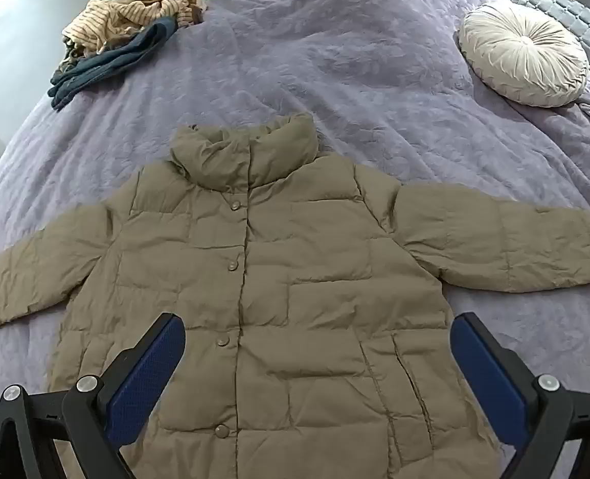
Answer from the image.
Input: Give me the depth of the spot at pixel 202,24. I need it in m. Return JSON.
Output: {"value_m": 0.765}
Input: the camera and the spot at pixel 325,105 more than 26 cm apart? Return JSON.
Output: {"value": true}
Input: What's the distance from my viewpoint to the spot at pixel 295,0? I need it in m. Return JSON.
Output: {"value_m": 0.694}
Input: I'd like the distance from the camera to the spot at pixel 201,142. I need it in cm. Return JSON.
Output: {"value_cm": 46.7}
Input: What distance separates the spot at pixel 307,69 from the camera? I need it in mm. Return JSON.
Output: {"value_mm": 619}
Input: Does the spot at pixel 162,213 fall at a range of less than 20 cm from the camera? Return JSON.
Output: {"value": false}
